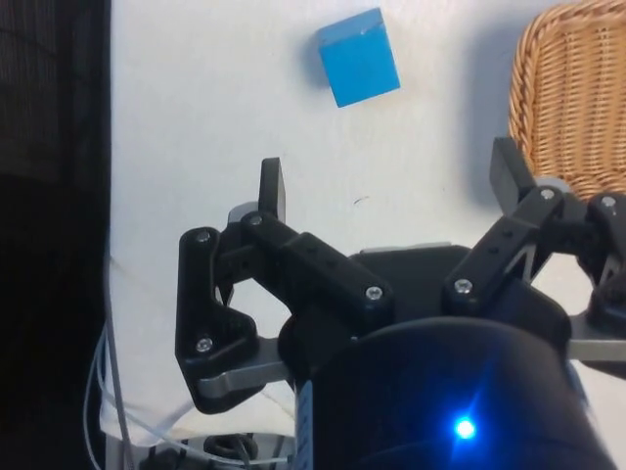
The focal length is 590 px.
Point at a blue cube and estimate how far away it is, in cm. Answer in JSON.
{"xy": [359, 58], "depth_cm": 43.4}
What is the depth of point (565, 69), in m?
0.471
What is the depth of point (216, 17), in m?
0.469
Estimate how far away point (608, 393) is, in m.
0.701
